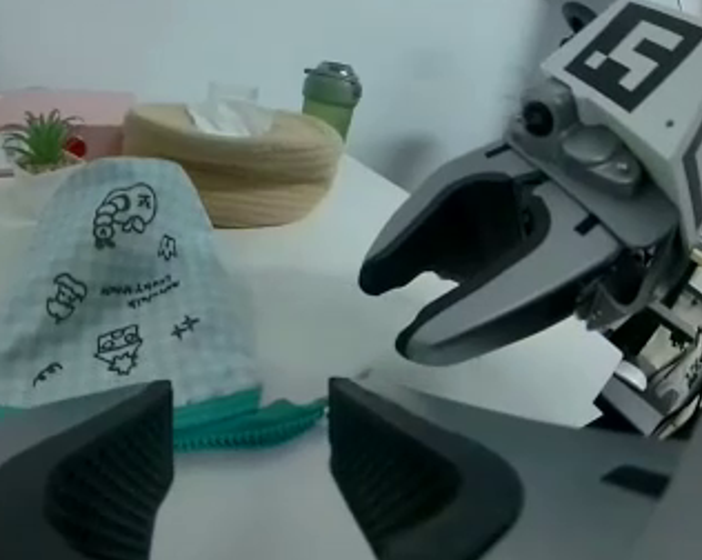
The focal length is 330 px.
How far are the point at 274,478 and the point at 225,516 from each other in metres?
0.03

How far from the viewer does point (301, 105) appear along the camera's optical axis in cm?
65.1

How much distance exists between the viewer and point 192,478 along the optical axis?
122mm

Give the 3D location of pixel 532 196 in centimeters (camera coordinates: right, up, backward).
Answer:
(8.8, 3.7, -15.8)

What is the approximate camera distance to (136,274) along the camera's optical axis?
0.17 m

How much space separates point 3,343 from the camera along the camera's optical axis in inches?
4.03

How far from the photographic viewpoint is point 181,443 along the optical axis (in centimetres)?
12.2

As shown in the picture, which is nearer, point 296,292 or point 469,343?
point 469,343

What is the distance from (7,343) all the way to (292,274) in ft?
0.64

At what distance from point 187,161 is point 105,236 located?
111 millimetres

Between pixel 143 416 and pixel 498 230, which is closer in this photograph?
pixel 143 416

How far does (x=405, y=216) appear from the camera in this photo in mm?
191

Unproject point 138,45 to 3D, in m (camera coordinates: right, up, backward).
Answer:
(-0.339, 0.396, -0.399)

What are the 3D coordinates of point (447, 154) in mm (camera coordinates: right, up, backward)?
(315, 379, -1025)

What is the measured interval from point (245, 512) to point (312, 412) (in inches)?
2.06

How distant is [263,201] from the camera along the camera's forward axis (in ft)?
0.94

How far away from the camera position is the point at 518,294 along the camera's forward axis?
0.14 meters

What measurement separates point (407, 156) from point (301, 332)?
2.728 feet

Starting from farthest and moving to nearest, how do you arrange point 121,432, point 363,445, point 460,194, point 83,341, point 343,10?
point 343,10
point 460,194
point 83,341
point 363,445
point 121,432

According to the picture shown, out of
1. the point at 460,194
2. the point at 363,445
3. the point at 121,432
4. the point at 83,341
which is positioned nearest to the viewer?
the point at 121,432

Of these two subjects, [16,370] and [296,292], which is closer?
[16,370]

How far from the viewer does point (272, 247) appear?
28.2cm

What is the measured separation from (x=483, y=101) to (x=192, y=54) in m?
0.88
